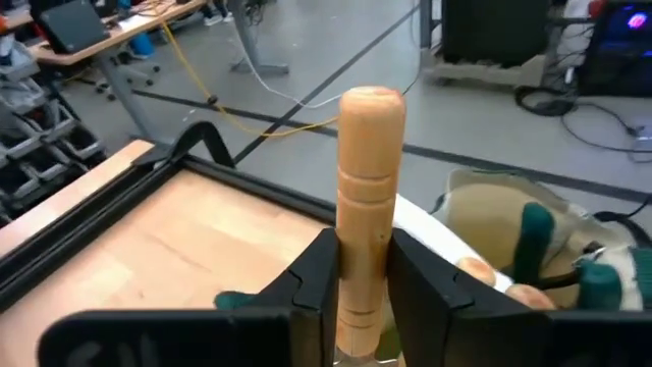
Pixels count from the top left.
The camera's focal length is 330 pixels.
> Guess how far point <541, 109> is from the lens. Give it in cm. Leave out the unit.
178.2
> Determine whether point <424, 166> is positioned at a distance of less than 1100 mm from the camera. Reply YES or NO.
NO.
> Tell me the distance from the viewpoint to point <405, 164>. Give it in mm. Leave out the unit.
1686
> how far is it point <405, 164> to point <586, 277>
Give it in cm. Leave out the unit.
158.4
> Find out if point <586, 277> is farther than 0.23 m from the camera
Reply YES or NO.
NO.
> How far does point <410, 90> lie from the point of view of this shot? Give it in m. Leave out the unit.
2.215
